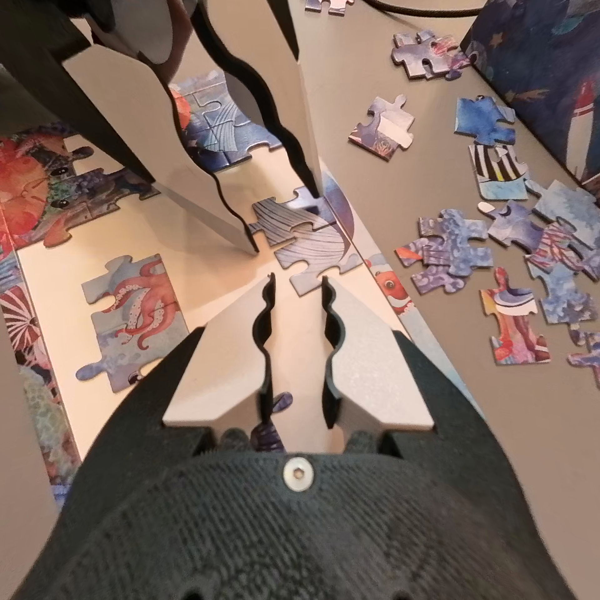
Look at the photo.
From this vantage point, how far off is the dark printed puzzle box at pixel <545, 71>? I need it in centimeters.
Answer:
roughly 17.7 cm
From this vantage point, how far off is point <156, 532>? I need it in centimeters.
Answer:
roughly 4.2 cm
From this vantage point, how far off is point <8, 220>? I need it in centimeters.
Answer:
roughly 15.7 cm
